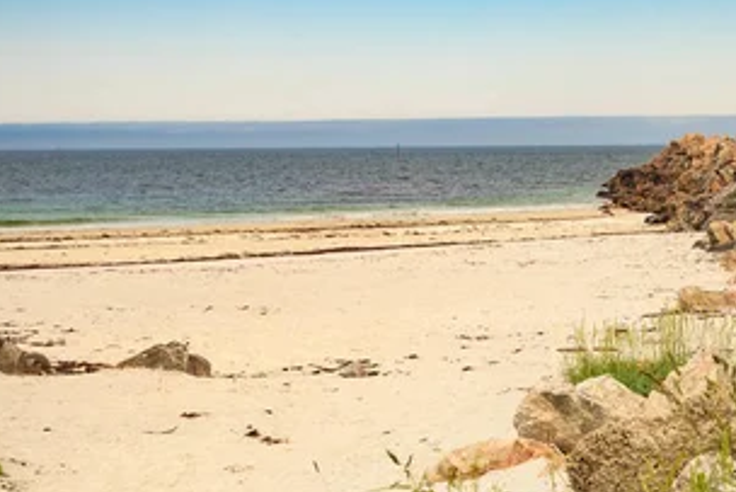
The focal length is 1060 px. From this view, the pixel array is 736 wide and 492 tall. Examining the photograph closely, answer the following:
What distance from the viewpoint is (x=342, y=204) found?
6372cm

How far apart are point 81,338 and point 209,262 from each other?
11787 mm

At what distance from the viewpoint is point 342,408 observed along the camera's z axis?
13.6 meters

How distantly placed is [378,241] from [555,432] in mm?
28160

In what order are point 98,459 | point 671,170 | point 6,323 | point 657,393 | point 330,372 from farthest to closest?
point 671,170
point 6,323
point 330,372
point 98,459
point 657,393

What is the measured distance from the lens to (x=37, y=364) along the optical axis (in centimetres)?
1699

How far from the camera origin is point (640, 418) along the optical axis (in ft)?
25.1

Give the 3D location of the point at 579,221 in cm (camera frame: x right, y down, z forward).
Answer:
(946, -109, 4650)

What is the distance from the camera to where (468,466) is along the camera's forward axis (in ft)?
30.0

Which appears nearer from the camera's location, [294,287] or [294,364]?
[294,364]

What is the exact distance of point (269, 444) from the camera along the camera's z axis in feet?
40.6

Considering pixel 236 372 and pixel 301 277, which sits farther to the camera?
pixel 301 277

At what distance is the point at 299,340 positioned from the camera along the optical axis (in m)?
18.6

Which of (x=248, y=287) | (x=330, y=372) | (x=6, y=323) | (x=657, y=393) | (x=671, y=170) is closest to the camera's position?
(x=657, y=393)

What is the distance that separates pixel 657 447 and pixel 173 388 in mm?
9440

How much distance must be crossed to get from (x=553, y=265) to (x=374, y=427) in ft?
52.5

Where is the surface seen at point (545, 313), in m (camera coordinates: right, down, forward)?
(3.29, 1.25, 19.26)

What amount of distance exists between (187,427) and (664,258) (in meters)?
18.3

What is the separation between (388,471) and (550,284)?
525 inches

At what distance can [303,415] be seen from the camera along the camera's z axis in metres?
13.4

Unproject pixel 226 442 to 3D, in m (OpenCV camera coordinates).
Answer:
(-1.64, 2.30, 12.59)

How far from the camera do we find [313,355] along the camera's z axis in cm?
1737

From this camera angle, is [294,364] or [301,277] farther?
[301,277]
